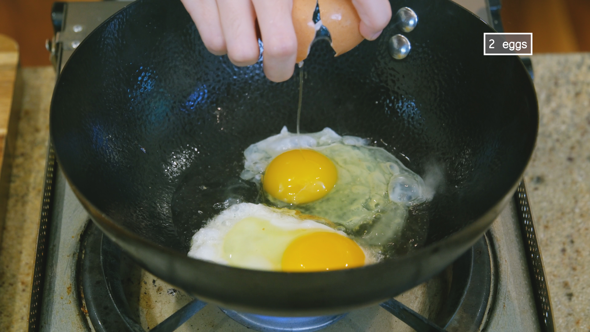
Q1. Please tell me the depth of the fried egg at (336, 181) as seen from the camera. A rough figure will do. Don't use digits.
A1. Four hundred twenty-six millimetres

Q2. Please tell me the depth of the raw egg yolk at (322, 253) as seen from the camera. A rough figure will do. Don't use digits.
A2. Three hundred sixty millimetres

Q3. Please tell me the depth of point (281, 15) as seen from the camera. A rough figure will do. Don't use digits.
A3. Three hundred twenty-three millimetres

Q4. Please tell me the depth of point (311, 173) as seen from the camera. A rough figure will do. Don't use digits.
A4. Four hundred sixteen millimetres

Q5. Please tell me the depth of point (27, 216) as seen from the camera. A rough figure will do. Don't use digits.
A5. Four hundred forty-nine millimetres

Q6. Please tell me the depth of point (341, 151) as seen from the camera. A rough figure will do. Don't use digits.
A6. Four hundred forty-one millimetres

